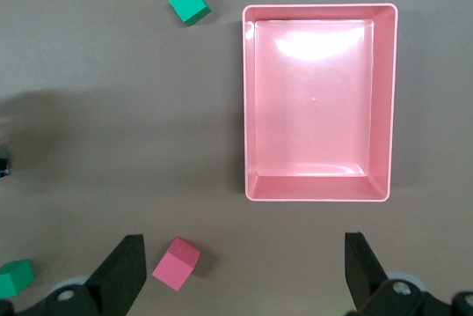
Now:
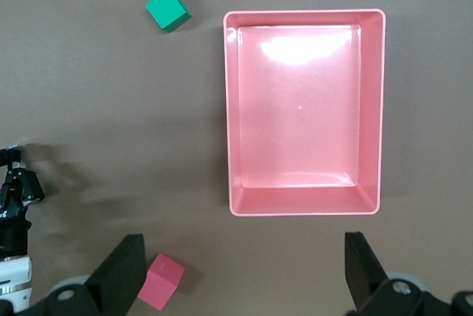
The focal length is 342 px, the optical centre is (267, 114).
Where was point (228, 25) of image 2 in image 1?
[246, 19]
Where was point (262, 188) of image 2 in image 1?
[276, 177]
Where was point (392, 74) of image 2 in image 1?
[404, 68]
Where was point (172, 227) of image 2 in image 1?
[189, 212]
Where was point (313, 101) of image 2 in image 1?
[326, 93]
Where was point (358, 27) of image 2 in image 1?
[371, 22]
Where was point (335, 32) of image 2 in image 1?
[348, 26]
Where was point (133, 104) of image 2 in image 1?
[154, 94]
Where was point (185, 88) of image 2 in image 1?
[203, 79]
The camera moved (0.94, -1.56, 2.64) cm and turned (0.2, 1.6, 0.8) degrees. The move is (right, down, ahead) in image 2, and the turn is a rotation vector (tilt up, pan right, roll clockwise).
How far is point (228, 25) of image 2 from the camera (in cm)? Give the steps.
Same point in image 1: (246, 19)
Lens distortion: small
Corrected for the turn = (246, 19) rotated by (-0.2, -1.6, -0.8) degrees = (235, 20)
Shift in x = 235 - 228 = 7 px, too small to triangulate
Depth by eye ≈ 53.6 cm
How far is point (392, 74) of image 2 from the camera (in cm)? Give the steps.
Same point in image 1: (404, 68)
Lens distortion: small
Corrected for the turn = (404, 68) rotated by (-0.2, -1.6, -0.8) degrees = (392, 68)
Shift in y = 68 - 74 = -6 px, too small to triangulate
Depth by eye ≈ 61.3 cm
